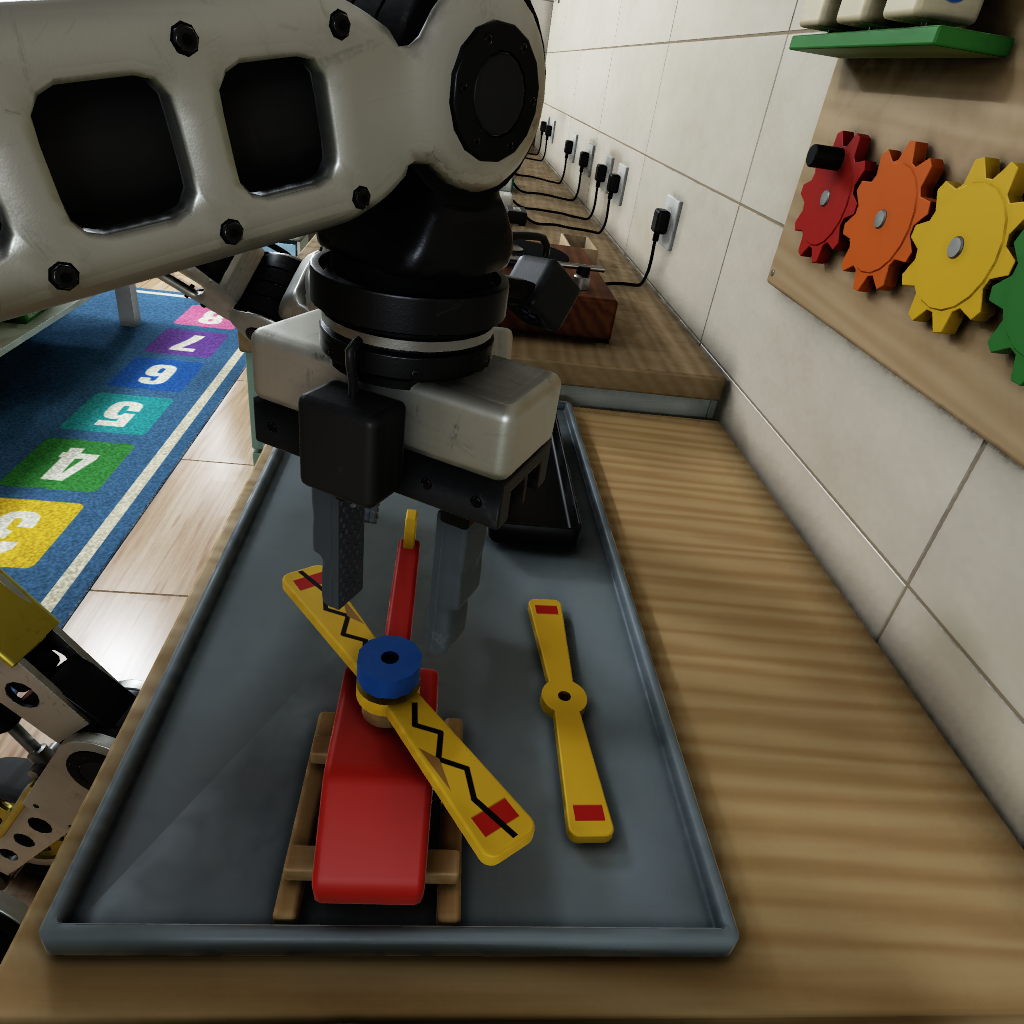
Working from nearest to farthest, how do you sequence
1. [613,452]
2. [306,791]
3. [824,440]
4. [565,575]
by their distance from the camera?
1. [306,791]
2. [565,575]
3. [824,440]
4. [613,452]

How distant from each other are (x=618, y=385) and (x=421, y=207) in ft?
2.520

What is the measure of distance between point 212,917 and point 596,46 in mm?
2430

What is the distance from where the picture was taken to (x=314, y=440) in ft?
0.796

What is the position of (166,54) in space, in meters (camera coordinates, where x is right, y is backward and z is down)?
(-0.070, -0.142, -0.092)

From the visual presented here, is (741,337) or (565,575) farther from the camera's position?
(741,337)

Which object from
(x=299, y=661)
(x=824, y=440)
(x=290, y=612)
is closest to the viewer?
(x=299, y=661)

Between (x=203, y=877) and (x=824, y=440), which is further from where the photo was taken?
(x=824, y=440)

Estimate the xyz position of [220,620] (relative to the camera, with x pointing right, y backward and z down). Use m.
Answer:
(-0.215, -0.517, 0.080)

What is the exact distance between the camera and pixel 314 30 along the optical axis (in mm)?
161

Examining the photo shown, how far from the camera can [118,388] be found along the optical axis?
2394 mm

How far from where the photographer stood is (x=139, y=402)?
2.329m

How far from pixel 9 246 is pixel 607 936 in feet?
1.221

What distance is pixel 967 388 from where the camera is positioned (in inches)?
20.22

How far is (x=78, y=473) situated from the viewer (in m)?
1.933

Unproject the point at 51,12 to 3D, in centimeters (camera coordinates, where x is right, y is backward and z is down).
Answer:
(-8.4, -12.8, -9.1)

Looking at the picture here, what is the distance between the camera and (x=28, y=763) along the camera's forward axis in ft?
3.173

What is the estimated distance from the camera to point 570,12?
2.702 meters

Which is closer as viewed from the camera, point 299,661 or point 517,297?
point 517,297

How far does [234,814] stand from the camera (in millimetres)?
392

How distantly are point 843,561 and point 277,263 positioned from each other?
61.3 cm

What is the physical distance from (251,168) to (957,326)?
531mm

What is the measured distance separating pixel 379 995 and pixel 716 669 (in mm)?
333
